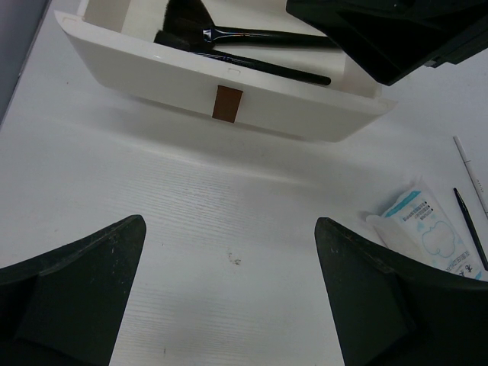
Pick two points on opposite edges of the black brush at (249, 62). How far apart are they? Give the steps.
Physical span ≈ 17.5 cm
Opposite edges: (156, 36), (329, 84)
Span in pixels = √((329 - 156)² + (84 - 36)²) = 180 px
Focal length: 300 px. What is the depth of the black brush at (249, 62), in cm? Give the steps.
Depth = focal length · physical span / span in pixels = 300 · 17.5 / 180 = 29.2 cm
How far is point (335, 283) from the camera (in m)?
0.120
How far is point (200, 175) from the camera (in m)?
0.348
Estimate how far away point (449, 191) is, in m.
0.397
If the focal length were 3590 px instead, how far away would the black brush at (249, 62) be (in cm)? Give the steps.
Depth = focal length · physical span / span in pixels = 3590 · 17.5 / 180 = 349.0 cm
